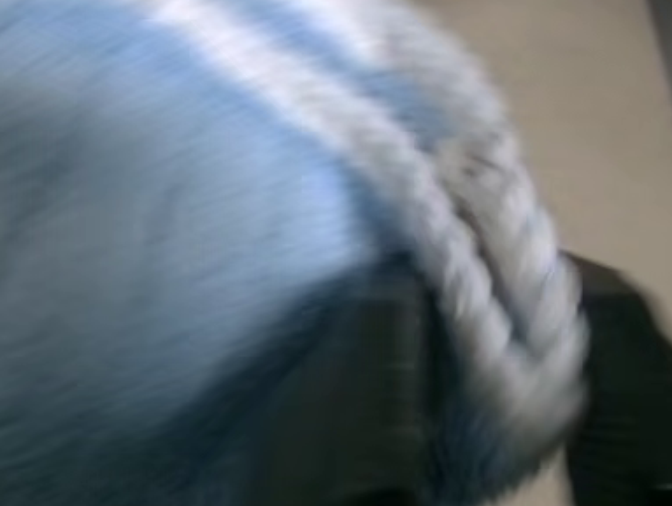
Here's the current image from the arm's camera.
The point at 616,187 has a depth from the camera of twenty centimetres.
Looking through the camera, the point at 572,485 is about seven centimetres away.
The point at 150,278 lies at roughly nine centimetres from the camera.
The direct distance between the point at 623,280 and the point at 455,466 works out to three centimetres.
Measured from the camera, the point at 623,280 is seven centimetres away.
